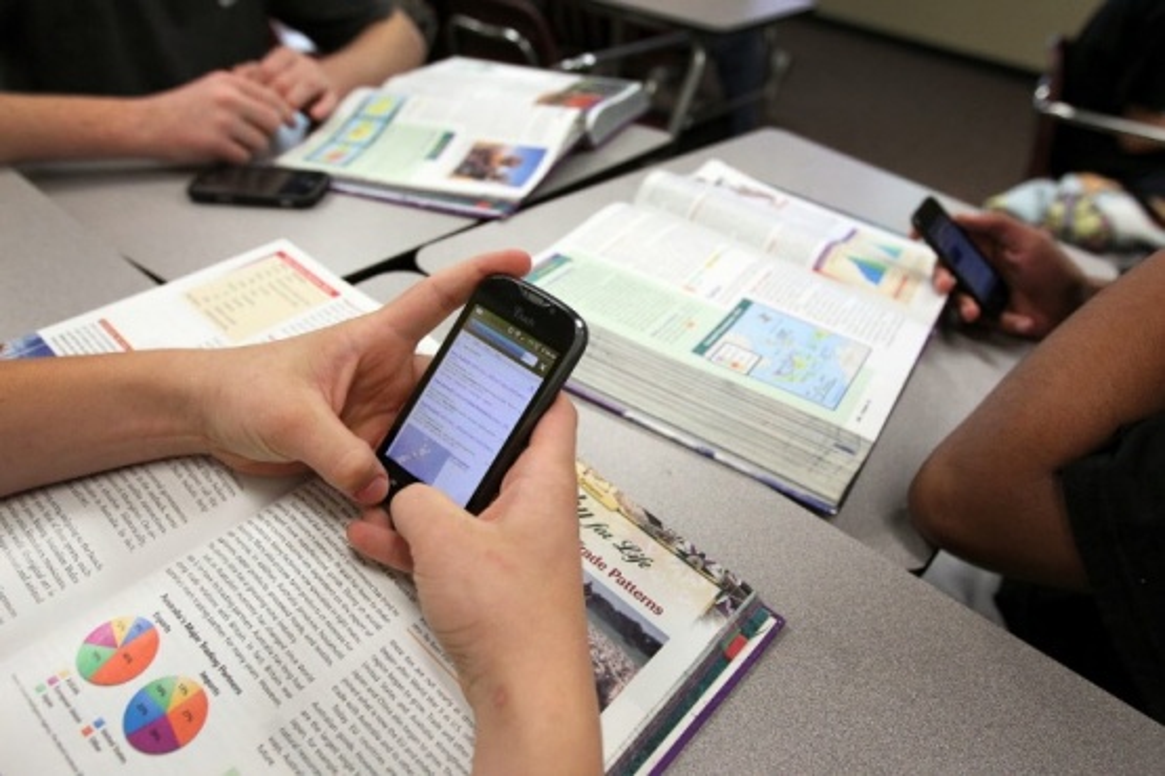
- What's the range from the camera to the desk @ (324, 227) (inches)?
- 27.6 in.
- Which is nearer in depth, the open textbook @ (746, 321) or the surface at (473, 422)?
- The surface at (473, 422).
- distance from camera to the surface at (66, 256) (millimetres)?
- 627 mm.
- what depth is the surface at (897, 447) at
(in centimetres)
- 57.0 cm.
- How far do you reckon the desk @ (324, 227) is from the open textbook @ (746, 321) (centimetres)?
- 31.6 cm.
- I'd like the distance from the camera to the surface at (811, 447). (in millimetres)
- 543 mm.
